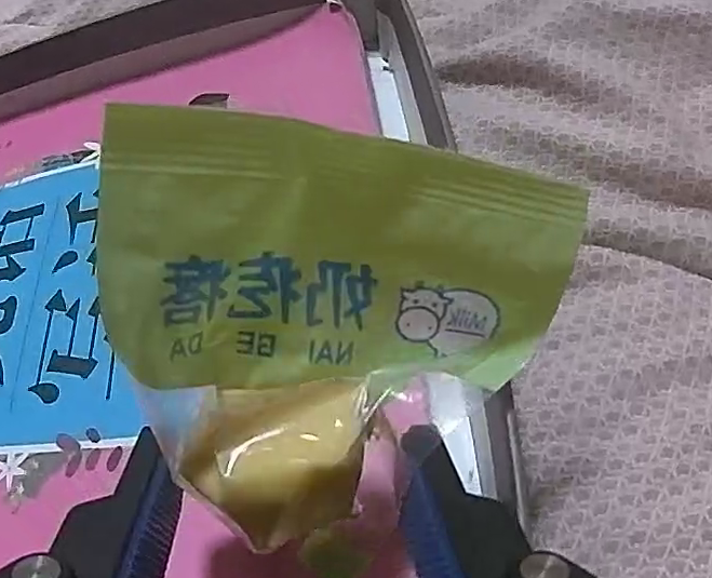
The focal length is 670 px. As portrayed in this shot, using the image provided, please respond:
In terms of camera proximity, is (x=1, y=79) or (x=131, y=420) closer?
(x=131, y=420)

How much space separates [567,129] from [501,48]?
3.9 cm

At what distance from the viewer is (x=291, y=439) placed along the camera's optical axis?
0.335 feet

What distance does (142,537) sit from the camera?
8.4 cm

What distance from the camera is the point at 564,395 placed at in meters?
0.15

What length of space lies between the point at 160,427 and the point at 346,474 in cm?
3.0

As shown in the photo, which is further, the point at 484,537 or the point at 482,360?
the point at 482,360

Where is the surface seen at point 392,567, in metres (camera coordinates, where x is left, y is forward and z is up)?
(-0.008, 0.129, -0.058)

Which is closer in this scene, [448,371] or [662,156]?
[448,371]

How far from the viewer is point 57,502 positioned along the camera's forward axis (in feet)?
0.49

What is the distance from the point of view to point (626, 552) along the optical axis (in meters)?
0.12

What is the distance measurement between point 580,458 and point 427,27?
0.17 m

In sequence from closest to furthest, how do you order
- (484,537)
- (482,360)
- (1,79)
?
(484,537), (482,360), (1,79)

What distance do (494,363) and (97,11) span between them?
0.860 feet

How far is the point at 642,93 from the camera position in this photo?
18.0 centimetres

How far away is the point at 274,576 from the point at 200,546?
2.0 centimetres

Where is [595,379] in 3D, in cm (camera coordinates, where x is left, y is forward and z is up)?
(-5.7, 14.8, -2.1)

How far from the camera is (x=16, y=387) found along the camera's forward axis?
0.17m

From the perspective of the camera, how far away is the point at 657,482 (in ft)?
0.42

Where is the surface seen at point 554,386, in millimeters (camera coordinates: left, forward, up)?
(-47, 150, -23)

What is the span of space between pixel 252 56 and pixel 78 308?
0.12 metres

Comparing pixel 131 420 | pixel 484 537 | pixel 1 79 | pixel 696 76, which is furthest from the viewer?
pixel 1 79

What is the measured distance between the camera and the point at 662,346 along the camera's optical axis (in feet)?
0.49
